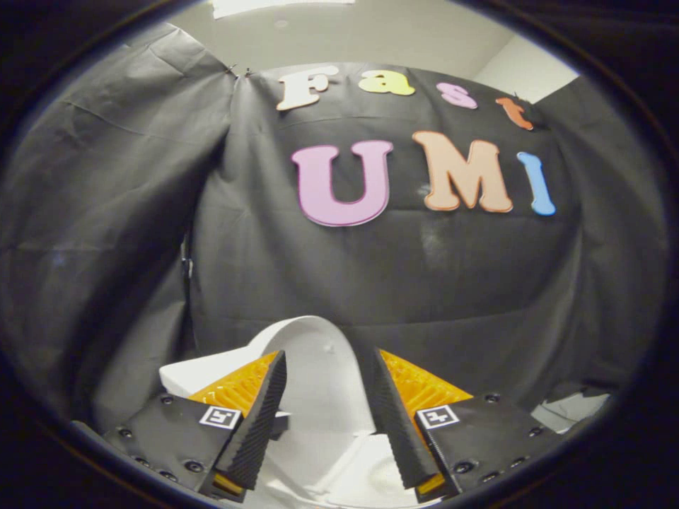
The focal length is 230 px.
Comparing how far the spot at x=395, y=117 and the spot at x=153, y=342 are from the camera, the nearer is the spot at x=153, y=342.
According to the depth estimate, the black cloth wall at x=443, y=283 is 604 millimetres from the camera.
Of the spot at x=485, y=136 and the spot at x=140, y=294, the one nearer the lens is the spot at x=140, y=294.
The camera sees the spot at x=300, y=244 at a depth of 632 millimetres.
